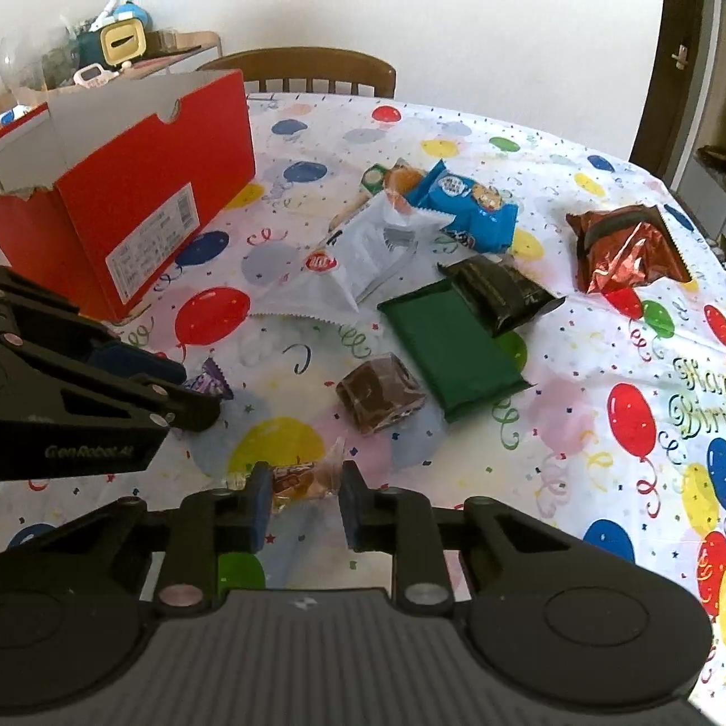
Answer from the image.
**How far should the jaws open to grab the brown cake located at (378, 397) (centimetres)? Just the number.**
3.3

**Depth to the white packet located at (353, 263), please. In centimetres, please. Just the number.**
22.0

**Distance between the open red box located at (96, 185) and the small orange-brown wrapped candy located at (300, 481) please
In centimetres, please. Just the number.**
18.7

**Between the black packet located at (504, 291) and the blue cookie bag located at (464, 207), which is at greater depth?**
blue cookie bag

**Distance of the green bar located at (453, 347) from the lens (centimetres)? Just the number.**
21.0

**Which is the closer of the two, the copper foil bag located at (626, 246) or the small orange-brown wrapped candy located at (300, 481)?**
small orange-brown wrapped candy

